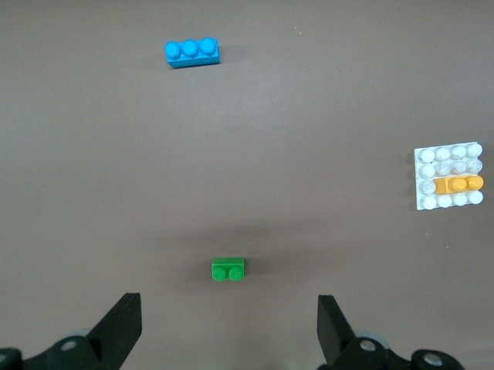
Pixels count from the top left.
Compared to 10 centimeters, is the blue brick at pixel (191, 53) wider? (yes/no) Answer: no
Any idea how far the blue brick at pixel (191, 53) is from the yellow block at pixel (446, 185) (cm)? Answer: 54.0
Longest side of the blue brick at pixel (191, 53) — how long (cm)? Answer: 9.3
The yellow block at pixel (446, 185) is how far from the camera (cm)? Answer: 57.4
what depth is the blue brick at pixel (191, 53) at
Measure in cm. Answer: 52.6
